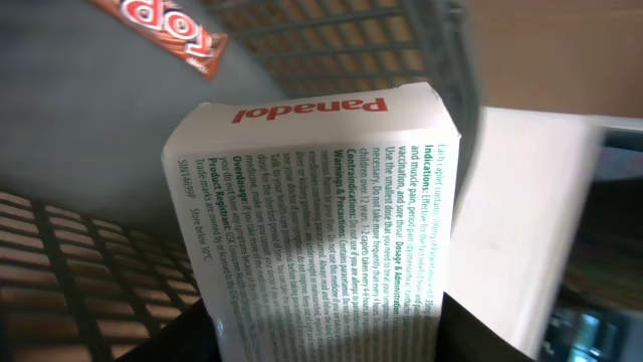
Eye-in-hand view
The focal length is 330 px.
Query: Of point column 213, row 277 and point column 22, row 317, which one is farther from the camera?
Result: point column 22, row 317
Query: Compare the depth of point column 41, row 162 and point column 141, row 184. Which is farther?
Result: point column 141, row 184
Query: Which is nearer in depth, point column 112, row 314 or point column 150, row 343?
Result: point column 150, row 343
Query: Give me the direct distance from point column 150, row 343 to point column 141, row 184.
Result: 0.318 m
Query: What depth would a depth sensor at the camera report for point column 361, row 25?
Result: 0.280 m
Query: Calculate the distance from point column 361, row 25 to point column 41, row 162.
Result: 0.293 m
